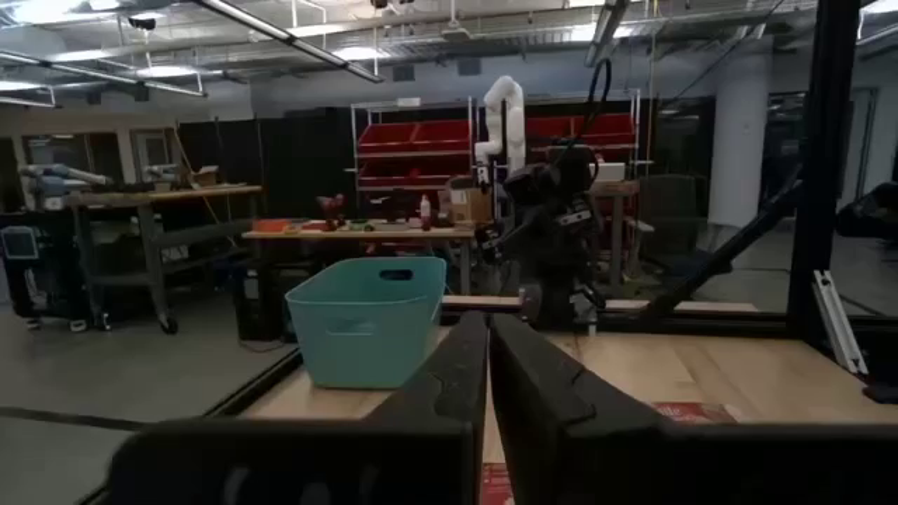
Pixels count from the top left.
Compute the lateral displacement of the basket at (362, 307) from the center of the fingertips.
(a) right by 11.1 cm
(b) left by 11.1 cm
(b)

